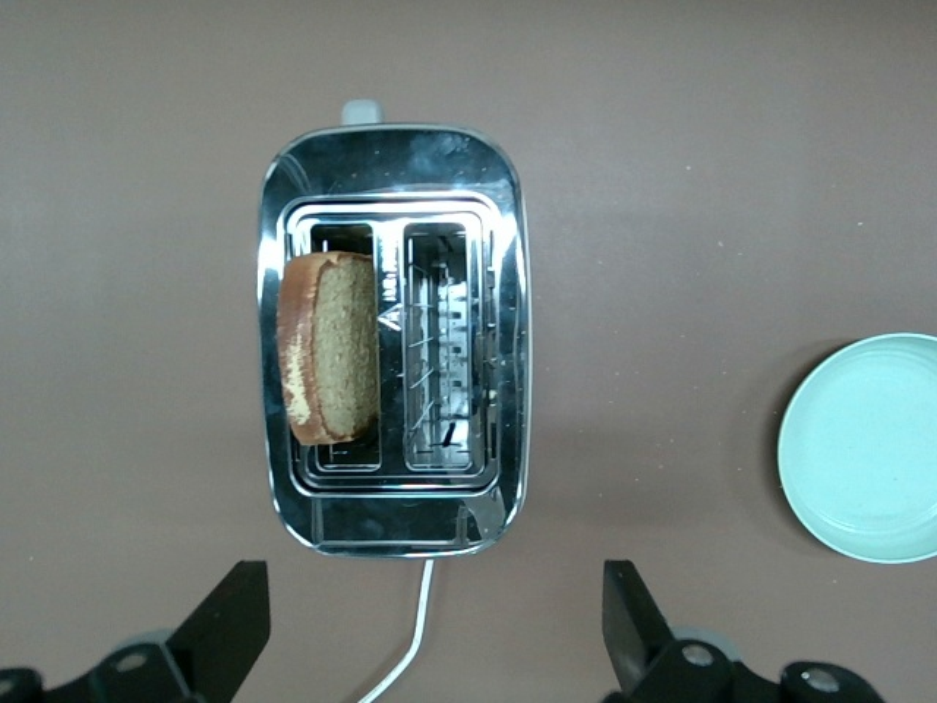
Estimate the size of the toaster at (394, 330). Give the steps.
Physical span ≈ 24.2 cm
Edge pixels: (394, 125), (394, 555)
Span in pixels = 555 - 125 = 430 px
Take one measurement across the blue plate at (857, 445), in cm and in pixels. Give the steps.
Physical span ≈ 18.9 cm
Edge pixels: (857, 341), (857, 558)
Span in pixels = 558 - 341 = 217 px
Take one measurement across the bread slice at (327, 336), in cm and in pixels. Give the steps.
Physical span ≈ 9.9 cm
Edge pixels: (325, 252), (330, 442)
Span in pixels = √((330 - 325)² + (442 - 252)²) = 190 px
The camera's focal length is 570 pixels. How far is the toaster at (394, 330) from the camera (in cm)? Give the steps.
Distance from the camera = focal length × physical span / span in pixels = 570 × 24.2 / 430 = 32.1 cm
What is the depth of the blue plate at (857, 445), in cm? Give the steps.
Distance from the camera = focal length × physical span / span in pixels = 570 × 18.9 / 217 = 49.6 cm
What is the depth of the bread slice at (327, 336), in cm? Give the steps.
Distance from the camera = focal length × physical span / span in pixels = 570 × 9.9 / 190 = 29.7 cm
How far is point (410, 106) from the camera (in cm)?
48.6
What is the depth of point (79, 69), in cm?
48.9
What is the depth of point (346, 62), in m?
0.485
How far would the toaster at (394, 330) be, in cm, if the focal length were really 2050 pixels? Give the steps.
Distance from the camera = focal length × physical span / span in pixels = 2050 × 24.2 / 430 = 115.4 cm
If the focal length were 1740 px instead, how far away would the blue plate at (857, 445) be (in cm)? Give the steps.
Distance from the camera = focal length × physical span / span in pixels = 1740 × 18.9 / 217 = 151.5 cm
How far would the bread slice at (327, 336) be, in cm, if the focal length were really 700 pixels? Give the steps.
Distance from the camera = focal length × physical span / span in pixels = 700 × 9.9 / 190 = 36.5 cm
